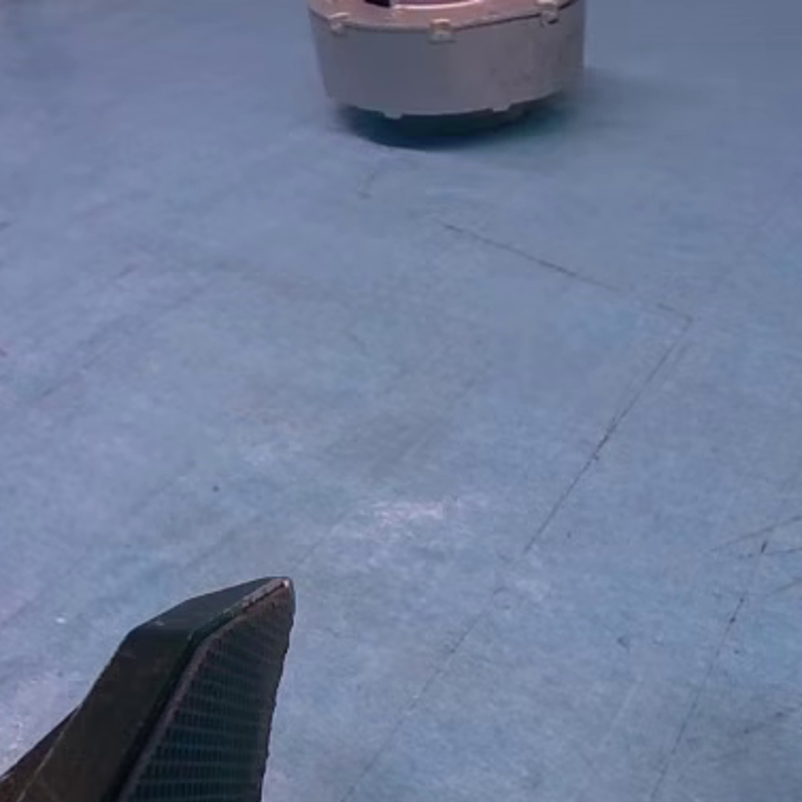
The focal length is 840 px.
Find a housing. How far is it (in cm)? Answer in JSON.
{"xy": [445, 54], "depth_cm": 26.2}
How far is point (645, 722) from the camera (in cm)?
12.9
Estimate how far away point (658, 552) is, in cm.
15.3
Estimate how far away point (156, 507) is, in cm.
16.6
